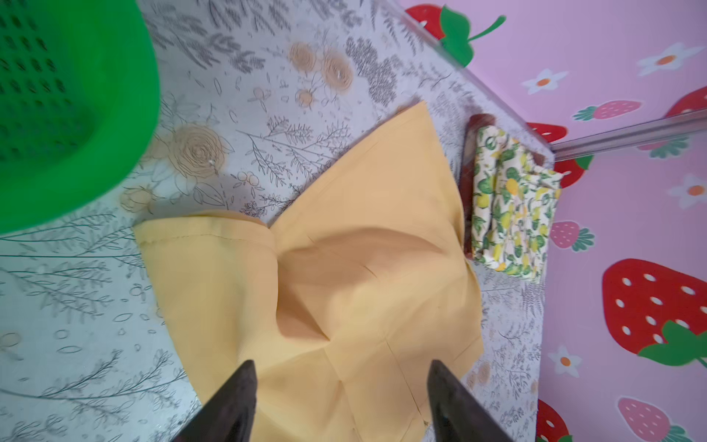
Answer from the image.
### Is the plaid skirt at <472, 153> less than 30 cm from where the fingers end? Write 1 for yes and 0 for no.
0

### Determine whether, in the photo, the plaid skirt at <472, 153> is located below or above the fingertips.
above

